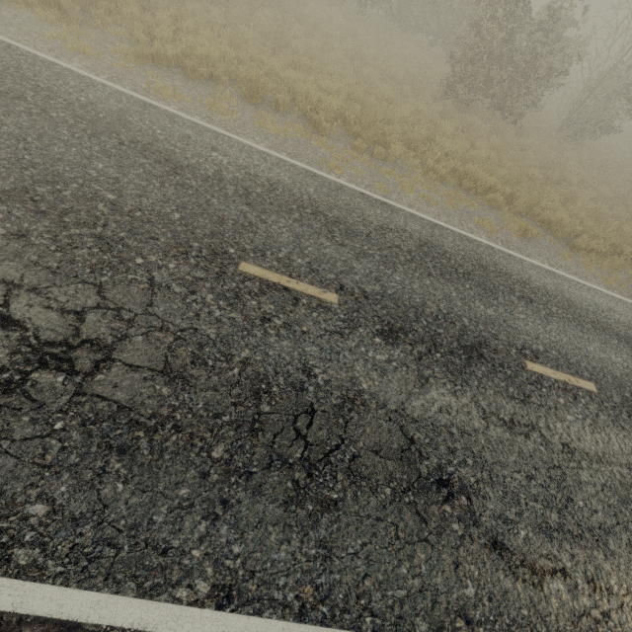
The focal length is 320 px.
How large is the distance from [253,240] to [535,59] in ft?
52.0

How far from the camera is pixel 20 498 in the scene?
8.16 feet

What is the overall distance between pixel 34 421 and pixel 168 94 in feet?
23.1

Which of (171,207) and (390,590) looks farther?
(171,207)

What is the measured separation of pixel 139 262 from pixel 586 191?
1712 centimetres

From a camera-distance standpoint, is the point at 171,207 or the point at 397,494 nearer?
the point at 397,494

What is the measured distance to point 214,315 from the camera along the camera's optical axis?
3.91 meters

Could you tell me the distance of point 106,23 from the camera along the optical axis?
311 inches

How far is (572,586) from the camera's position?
11.6ft

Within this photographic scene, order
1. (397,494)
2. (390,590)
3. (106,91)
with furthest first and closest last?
1. (106,91)
2. (397,494)
3. (390,590)

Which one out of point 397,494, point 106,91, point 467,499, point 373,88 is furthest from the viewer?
point 373,88

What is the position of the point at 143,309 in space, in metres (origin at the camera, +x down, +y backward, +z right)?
(-0.07, -3.65, -1.99)

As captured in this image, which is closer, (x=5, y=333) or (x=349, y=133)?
(x=5, y=333)

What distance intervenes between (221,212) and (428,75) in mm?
16603

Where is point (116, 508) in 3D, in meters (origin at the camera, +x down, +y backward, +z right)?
(1.61, -2.64, -1.67)

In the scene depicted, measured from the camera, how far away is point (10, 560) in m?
2.30

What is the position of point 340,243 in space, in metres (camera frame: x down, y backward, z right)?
(-1.29, -5.60, 0.43)

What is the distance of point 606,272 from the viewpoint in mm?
9656

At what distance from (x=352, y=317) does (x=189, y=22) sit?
9.60m

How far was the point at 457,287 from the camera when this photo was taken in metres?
6.03

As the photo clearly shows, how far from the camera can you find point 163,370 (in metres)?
3.35

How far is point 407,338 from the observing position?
4.79 meters

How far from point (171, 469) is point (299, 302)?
8.20 ft
